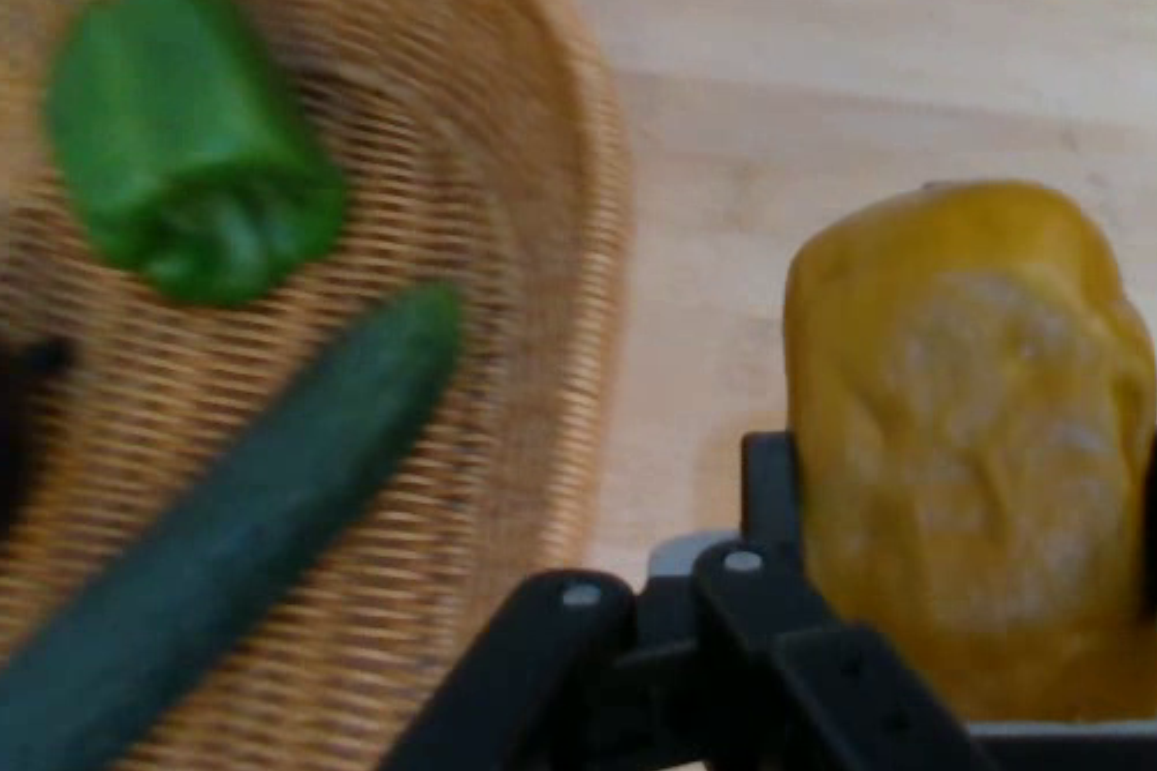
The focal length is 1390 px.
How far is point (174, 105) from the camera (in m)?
0.36
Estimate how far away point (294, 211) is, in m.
0.39
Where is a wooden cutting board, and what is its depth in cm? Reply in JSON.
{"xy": [1012, 79], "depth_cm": 40.6}
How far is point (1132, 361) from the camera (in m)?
0.17
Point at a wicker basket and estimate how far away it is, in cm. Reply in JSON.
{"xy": [527, 125], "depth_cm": 40.4}
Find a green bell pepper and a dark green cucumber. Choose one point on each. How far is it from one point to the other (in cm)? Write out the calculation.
Green bell pepper: at (181, 148), depth ≈ 36.1 cm
Dark green cucumber: at (206, 541), depth ≈ 34.0 cm
Offset in the image plane ≈ 9.8 cm
Depth offset = 36.1 - 34.0 = 2.1 cm
Total distance = √(offset in the image plane² + depth offset²) = √(9.8² + 2.1²) = 10.0 cm
